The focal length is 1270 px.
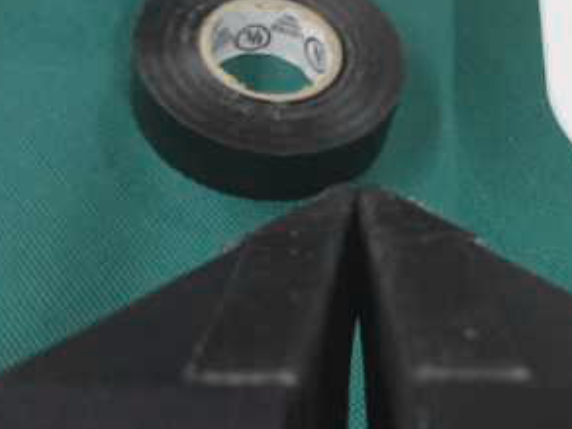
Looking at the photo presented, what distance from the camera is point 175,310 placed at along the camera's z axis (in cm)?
11.2

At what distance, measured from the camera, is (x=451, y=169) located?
33.6 centimetres

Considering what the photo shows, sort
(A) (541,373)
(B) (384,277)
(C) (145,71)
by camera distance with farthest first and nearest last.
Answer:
(C) (145,71) → (B) (384,277) → (A) (541,373)

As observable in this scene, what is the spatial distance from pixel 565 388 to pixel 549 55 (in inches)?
8.94

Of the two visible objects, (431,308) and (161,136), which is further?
(161,136)

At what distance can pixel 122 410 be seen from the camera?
9.2 cm

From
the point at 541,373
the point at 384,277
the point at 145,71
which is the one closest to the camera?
the point at 541,373

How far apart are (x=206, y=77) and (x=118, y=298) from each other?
0.061m

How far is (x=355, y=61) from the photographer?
33.0 centimetres

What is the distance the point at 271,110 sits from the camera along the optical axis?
1.026 feet

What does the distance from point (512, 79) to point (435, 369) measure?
27.4 cm

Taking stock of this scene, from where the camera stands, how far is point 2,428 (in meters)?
0.089

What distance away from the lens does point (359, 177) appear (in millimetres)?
329

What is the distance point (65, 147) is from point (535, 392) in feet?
0.794

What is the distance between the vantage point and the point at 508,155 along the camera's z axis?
342mm

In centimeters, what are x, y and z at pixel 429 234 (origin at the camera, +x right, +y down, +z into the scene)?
(1.5, 0.2, 13.3)

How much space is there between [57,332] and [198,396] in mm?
199

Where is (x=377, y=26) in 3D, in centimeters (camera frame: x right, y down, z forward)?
(2.4, -5.0, 33.9)

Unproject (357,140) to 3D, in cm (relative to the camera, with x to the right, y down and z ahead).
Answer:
(1.8, -1.8, 31.2)

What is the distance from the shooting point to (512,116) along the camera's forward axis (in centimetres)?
35.1

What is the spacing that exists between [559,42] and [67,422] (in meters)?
0.242

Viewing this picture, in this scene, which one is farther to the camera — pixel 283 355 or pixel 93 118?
pixel 93 118
